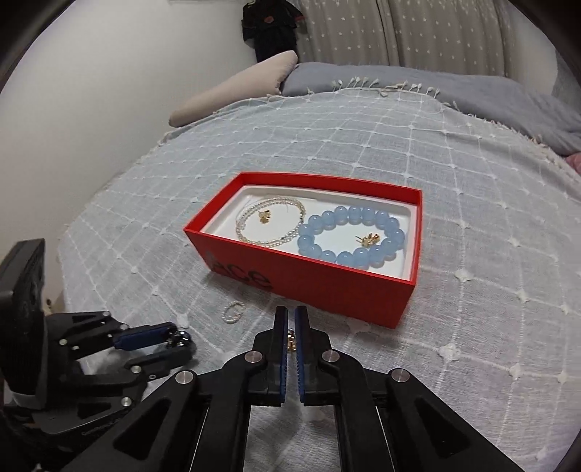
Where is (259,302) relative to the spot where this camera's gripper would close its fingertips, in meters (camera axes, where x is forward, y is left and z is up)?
(0.053, 0.027, -0.002)

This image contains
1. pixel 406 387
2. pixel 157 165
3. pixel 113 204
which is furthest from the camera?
pixel 157 165

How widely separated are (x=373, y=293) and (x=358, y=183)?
9.6 centimetres

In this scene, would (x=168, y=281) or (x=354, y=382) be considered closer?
(x=354, y=382)

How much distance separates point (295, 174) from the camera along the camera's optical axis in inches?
7.73

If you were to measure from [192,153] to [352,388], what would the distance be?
600 millimetres

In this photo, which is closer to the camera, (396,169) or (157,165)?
(396,169)

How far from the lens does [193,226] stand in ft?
0.599

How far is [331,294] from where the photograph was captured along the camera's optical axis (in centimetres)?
14.3

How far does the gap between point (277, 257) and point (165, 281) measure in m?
0.163

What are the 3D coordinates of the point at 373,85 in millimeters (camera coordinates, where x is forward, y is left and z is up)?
(539, -267, 559)

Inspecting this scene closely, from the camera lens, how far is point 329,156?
31.4 centimetres

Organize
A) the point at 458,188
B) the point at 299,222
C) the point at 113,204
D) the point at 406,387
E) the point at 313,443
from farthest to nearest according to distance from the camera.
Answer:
the point at 113,204 > the point at 458,188 > the point at 299,222 > the point at 313,443 > the point at 406,387

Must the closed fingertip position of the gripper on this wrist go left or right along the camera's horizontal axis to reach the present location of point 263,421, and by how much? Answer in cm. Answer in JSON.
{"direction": "left", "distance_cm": 1.9}

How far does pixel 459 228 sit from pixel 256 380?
0.227m

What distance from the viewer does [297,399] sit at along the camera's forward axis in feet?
0.411

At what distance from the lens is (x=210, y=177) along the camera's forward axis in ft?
1.190

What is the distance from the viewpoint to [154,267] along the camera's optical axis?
0.244m

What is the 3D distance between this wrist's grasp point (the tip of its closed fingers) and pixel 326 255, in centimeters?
4.5

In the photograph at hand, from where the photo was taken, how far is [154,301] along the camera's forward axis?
0.694ft

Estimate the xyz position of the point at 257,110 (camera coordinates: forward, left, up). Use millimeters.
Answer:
(624, 112, 483)

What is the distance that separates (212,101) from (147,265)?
2.790 feet

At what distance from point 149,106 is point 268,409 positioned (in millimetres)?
1639

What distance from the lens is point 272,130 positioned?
0.456 meters

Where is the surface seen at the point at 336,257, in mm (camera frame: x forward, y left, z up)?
(144, -29, -1)

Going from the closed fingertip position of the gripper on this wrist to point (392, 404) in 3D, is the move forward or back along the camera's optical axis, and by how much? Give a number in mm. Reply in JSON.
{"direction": "back", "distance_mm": 71}
